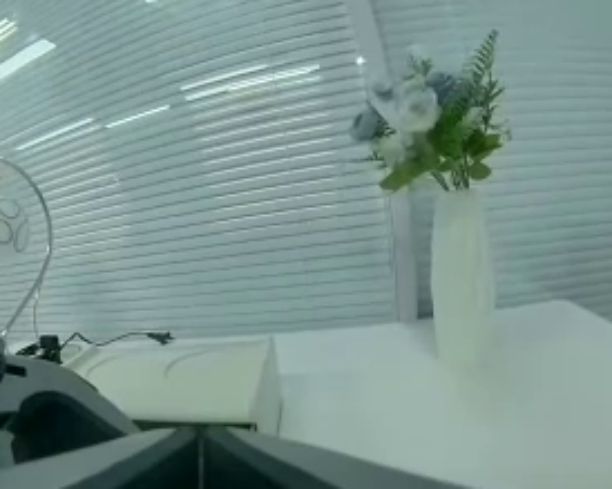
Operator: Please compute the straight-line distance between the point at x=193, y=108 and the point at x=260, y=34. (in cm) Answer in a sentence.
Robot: A straight line from the point at x=193, y=108 to the point at x=260, y=34 would be 18.2 centimetres long.
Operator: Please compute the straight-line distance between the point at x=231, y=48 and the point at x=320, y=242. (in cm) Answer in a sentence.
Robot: A straight line from the point at x=231, y=48 to the point at x=320, y=242 would be 38.7 centimetres long.
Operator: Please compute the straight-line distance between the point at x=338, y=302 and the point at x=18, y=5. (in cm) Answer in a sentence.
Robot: A straight line from the point at x=338, y=302 to the point at x=18, y=5 would be 101.5 centimetres long.
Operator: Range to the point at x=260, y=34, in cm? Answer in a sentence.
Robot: From where the picture was taken, the point at x=260, y=34 is about 55.8 centimetres away.
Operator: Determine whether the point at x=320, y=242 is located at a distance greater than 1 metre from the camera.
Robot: no
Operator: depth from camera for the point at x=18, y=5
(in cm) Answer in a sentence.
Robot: In this image, the depth of the point at x=18, y=5 is roughly 52.9 centimetres.
